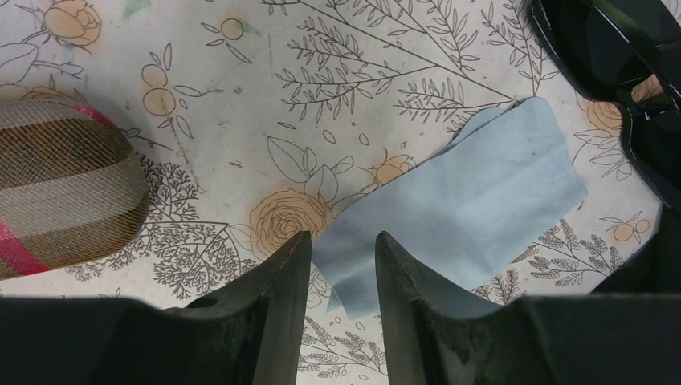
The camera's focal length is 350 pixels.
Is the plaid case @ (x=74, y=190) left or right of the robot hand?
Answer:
left
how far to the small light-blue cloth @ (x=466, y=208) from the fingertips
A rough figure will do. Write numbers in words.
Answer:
seven centimetres
